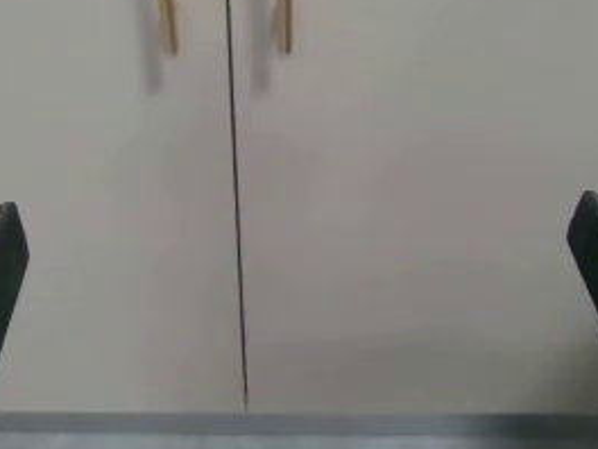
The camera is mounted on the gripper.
(1) Now find how far the cabinet doors at (229, 44) is from point (417, 227). (Unit: millimeters) Return JSON.
Solution: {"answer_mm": 236}
(2) Now find how far point (297, 107) is from point (379, 100). (Unit: millimeters) Return JSON.
Solution: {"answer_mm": 63}
(3) Now find how far point (73, 341) is from point (103, 173). (Unit: millimeters) Return JSON.
Solution: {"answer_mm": 215}
(4) Now find how far point (519, 114) is from point (26, 375). (Unit: millimeters) Return JSON.
Solution: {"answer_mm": 555}
(5) So how far away from us is point (26, 375) in this picture, in millimeters? Return JSON.
Solution: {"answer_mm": 757}
(6) How far does the camera sit from point (417, 227), in millimeters? Return JSON.
Solution: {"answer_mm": 656}
(7) How much distance separates the camera from the cabinet doors at (229, 44), in millimeters? Return JSON.
Solution: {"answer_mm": 542}
